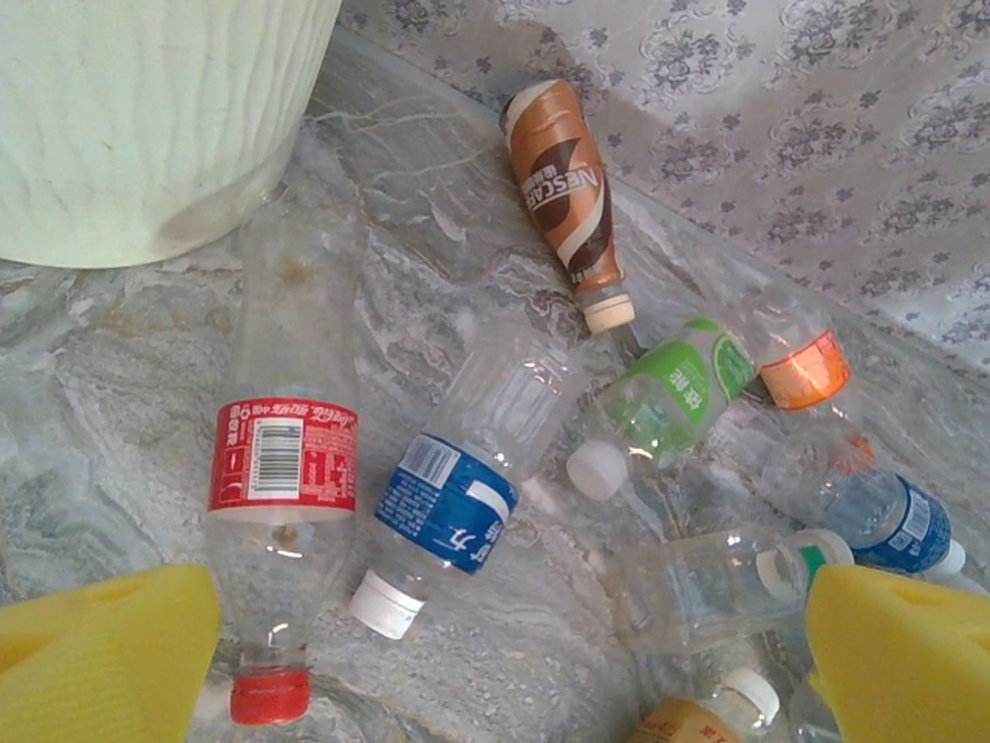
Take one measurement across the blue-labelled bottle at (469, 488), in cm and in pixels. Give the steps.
True size ≈ 5.8 cm
Edges: (406, 453), (511, 512)
Size in the image = √((511 - 406)² + (512 - 453)²) = 120 px
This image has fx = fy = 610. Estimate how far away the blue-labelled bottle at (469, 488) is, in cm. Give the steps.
Depth = focal length × true size / size in the image = 610 × 5.8 / 120 = 29.5 cm
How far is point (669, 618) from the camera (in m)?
0.370
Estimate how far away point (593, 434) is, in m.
0.377
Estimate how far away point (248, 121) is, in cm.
24.8
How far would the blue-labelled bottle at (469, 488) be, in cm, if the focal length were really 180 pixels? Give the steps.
Depth = focal length × true size / size in the image = 180 × 5.8 / 120 = 8.7 cm
